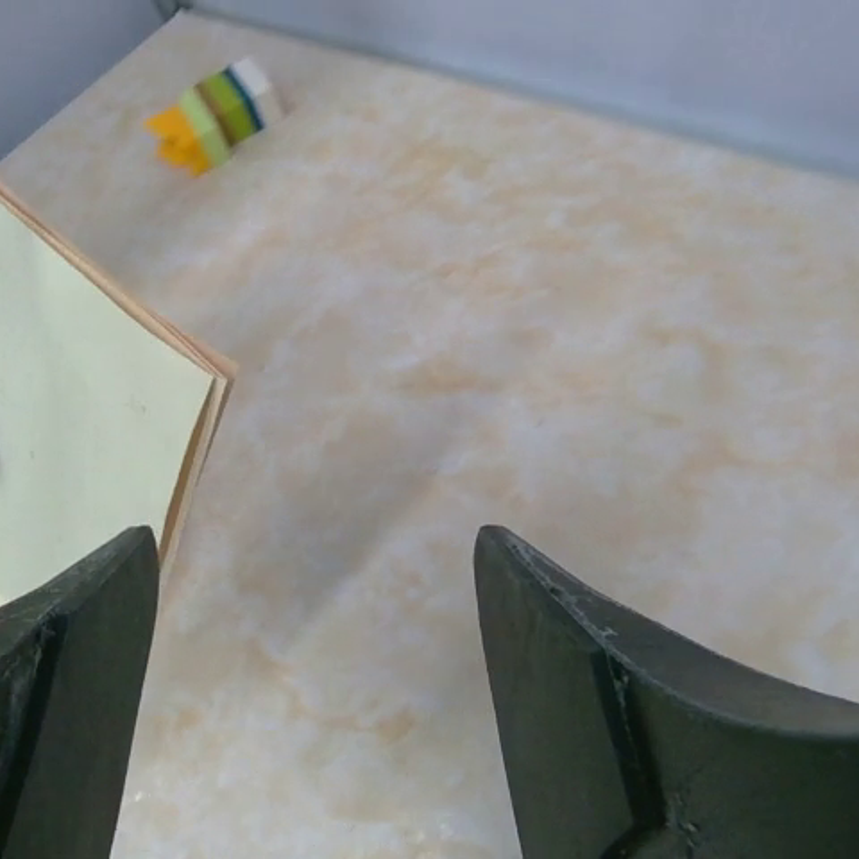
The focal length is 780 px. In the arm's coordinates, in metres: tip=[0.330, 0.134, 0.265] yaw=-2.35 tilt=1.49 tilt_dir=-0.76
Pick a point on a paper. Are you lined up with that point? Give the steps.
Paper: pixel (97, 389)
Going straight down, the gripper lands at: (475, 795)
Offset right in the image ≈ -0.049 m
Offset up in the image ≈ 0.041 m
Image right, in the arm's axes = (cos(yaw), sin(yaw)) = (cos(-2.35), sin(-2.35)) = (-0.703, -0.711)
Image up, in the arm's axes = (-sin(yaw), cos(yaw)) = (0.711, -0.703)
Move = offset right × image right + offset up × image up = -0.049 × (-0.703, -0.711) + 0.041 × (0.711, -0.703) = (0.064, 0.006) m
Target = tip + move = (0.330, 0.134) + (0.064, 0.006) = (0.394, 0.140) m
Distance to move = √(0.064² + 0.006²) = 0.064 m
Lined up (within 0.02 m)? 0.064 ≥ 0.02, so no
